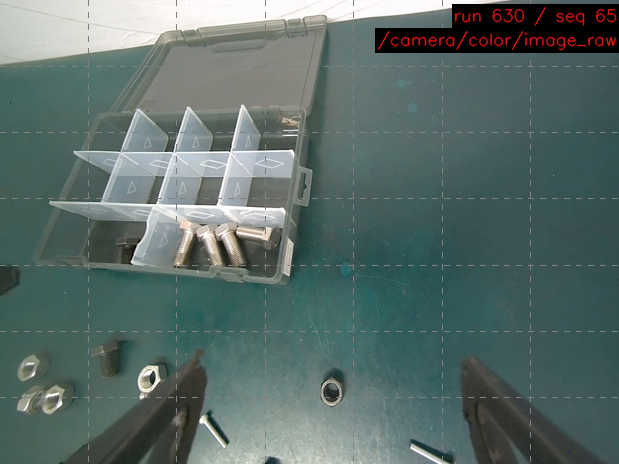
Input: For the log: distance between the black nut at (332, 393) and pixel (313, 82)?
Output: 35.9cm
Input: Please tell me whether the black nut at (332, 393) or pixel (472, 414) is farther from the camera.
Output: the black nut at (332, 393)
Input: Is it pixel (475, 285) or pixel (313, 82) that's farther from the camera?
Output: pixel (313, 82)
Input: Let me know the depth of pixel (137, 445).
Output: 6.8cm
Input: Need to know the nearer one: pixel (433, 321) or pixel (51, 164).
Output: pixel (433, 321)
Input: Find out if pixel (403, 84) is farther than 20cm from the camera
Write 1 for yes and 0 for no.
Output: 1
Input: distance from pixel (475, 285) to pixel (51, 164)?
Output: 64.5cm
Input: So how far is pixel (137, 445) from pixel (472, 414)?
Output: 9.7cm
